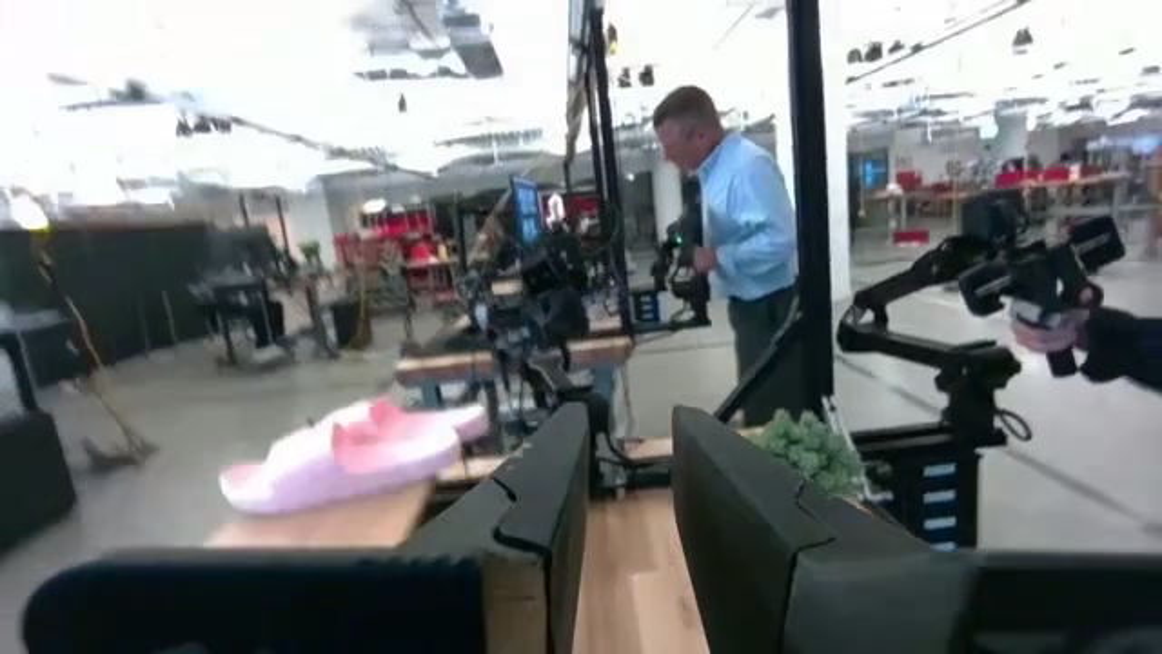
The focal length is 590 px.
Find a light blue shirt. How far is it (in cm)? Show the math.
Position in the image: (748, 211)
Edge pixels: (739, 136), (758, 296)
Span in the image = sqrt((758 - 739)**2 + (296 - 136)**2) = 161 px
Real span ~ 53.5 cm
Depth = focal length * real span / span in the image = 590 * 53.5 / 161 = 196.1 cm
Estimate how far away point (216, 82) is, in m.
4.561
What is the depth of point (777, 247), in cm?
177.2
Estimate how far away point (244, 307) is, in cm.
506.8
